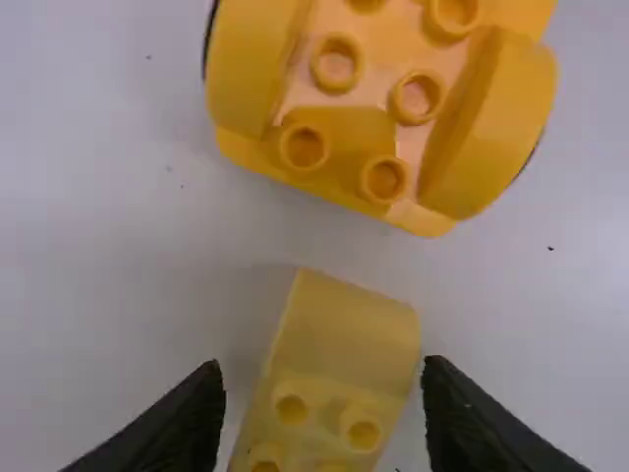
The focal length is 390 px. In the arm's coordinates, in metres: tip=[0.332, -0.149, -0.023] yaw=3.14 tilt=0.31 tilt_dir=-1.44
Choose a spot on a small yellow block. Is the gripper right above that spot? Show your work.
Small yellow block: pixel (345, 338)
Where the gripper would land: (324, 379)
Offset right in the image ≈ 0.005 m
Offset up in the image ≈ 0.013 m
Image right, in the arm's axes = (cos(yaw), sin(yaw)) = (cos(3.14), sin(3.14)) = (-1.000, 0.002)
Image up, in the arm's axes = (-sin(yaw), cos(yaw)) = (-0.002, -1.000)
Move = offset right × image right + offset up × image up = 0.005 × (-1.000, 0.002) + 0.013 × (-0.002, -1.000) = (-0.005, -0.013) m
New position = tip + move = (0.332, -0.149) + (-0.005, -0.013) = (0.327, -0.162) m
Length of the move = √((-0.005)² + (-0.013)²) = 0.014 m
Lined up (within 0.02 m)? 0.014 < 0.02, so yes
